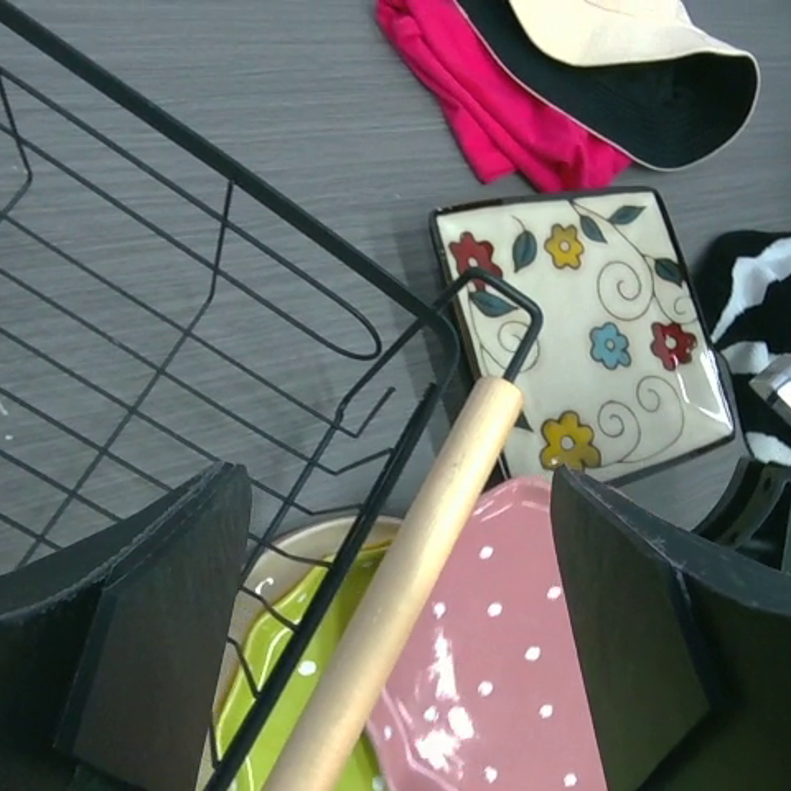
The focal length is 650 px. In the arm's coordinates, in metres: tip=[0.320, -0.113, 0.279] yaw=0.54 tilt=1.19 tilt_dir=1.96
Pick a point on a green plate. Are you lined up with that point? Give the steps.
Green plate: at (267, 635)
Spot straight below the gripper: (245, 545)
Gap right in the picture ≈ 0.007 m
Gap up in the picture ≈ -0.046 m
Picture right, in the arm's axes = (cos(yaw), sin(yaw)) = (cos(0.54), sin(0.54)) = (0.858, 0.514)
Picture up, in the arm's axes = (-sin(yaw), cos(yaw)) = (-0.514, 0.858)
Move = gap right × picture right + gap up × picture up = 0.007 × (0.858, 0.514) + (-0.046) × (-0.514, 0.858) = (0.030, -0.036) m
New position = tip + move = (0.320, -0.113) + (0.030, -0.036) = (0.350, -0.149) m
Distance to move = √(0.030² + (-0.036)²) = 0.047 m
Lined up (within 0.02 m)? 0.047 ≥ 0.02, so no
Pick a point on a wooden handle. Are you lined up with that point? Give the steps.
Wooden handle: at (325, 734)
Spot straight below the gripper: (245, 545)
Gap right in the picture ≈ 0.000 m
Gap up in the picture ≈ -0.064 m
Picture right, in the arm's axes = (cos(yaw), sin(yaw)) = (cos(0.54), sin(0.54)) = (0.858, 0.514)
Picture up, in the arm's axes = (-sin(yaw), cos(yaw)) = (-0.514, 0.858)
Move = gap right × picture right + gap up × picture up = 0.000 × (0.858, 0.514) + (-0.064) × (-0.514, 0.858) = (0.033, -0.055) m
New position = tip + move = (0.320, -0.113) + (0.033, -0.055) = (0.353, -0.168) m
Distance to move = √(0.033² + (-0.055)²) = 0.064 m
Lined up (within 0.02 m)? 0.064 ≥ 0.02, so no
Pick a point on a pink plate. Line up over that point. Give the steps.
Pink plate: at (483, 704)
Spot straight below the gripper: (245, 545)
Gap right in the picture ≈ 0.124 m
Gap up in the picture ≈ -0.085 m
Picture right, in the arm's axes = (cos(yaw), sin(yaw)) = (cos(0.54), sin(0.54)) = (0.858, 0.514)
Picture up, in the arm's axes = (-sin(yaw), cos(yaw)) = (-0.514, 0.858)
Move = gap right × picture right + gap up × picture up = 0.124 × (0.858, 0.514) + (-0.085) × (-0.514, 0.858) = (0.150, -0.009) m
New position = tip + move = (0.320, -0.113) + (0.150, -0.009) = (0.470, -0.122) m
Distance to move = √(0.150² + (-0.009)²) = 0.150 m
Lined up before the move (within 0.02 m)? 0.150 ≥ 0.02, so no
